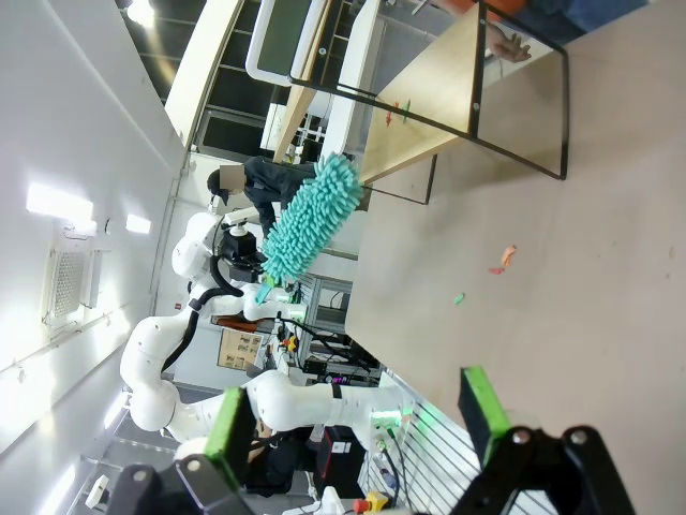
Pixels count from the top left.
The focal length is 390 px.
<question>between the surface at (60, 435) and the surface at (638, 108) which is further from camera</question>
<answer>surface at (60, 435)</answer>
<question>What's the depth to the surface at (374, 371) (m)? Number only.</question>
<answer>2.51</answer>
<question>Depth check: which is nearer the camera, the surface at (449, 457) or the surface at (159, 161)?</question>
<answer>surface at (449, 457)</answer>
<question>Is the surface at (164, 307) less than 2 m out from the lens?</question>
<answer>No.</answer>
